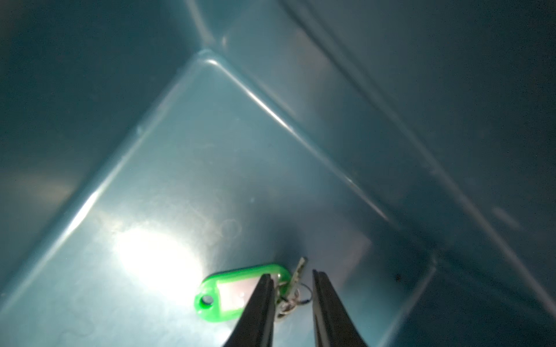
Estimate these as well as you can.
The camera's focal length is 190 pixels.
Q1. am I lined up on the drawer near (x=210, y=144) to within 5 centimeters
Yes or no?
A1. no

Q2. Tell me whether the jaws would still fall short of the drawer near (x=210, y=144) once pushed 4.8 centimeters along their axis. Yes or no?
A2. no

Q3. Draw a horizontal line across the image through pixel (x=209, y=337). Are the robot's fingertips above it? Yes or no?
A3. yes

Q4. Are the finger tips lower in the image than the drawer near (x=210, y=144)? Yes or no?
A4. yes

